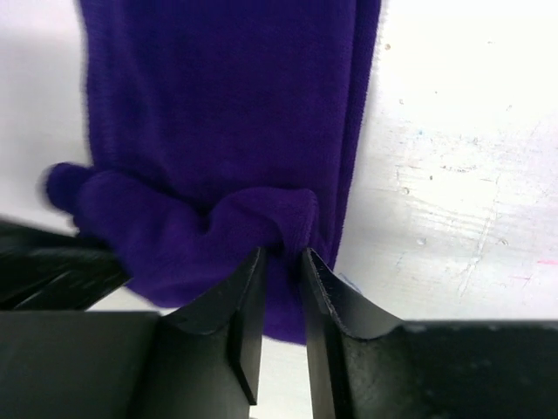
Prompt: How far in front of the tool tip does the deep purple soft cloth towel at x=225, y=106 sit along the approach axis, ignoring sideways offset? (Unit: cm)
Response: 7.1

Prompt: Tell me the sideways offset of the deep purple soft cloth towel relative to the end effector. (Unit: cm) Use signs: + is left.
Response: +2.9

